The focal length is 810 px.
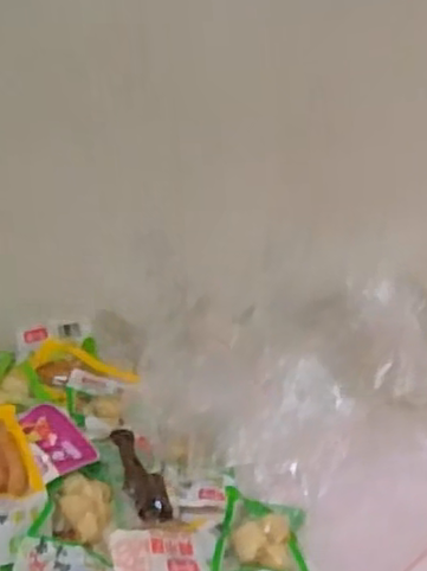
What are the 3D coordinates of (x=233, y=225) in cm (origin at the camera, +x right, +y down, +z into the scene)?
(1.8, -5.4, 75.1)

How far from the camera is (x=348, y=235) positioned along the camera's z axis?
0.735 meters

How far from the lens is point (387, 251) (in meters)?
0.728

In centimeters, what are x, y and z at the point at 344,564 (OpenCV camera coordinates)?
(10.4, 22.0, 61.9)

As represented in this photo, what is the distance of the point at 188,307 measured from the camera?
31.83 inches

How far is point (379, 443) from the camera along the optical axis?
71.7cm

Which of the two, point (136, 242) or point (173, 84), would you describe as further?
point (136, 242)

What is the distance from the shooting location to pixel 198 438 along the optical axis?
0.681 meters

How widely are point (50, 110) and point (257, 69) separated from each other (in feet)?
0.598

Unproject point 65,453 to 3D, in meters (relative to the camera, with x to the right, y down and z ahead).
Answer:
(-0.120, 0.136, 0.643)

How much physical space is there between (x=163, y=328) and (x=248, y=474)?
0.205 meters

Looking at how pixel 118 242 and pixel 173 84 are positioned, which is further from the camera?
pixel 118 242

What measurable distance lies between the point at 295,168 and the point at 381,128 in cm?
7.8

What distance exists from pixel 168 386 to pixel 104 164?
205 millimetres

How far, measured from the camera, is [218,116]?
693mm

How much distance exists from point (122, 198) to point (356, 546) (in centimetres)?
36.9

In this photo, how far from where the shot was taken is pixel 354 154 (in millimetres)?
695

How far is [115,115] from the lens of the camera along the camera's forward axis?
70.5cm

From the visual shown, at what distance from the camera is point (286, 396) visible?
70.1 centimetres

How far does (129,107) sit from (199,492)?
1.081ft

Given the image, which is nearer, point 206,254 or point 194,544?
point 194,544
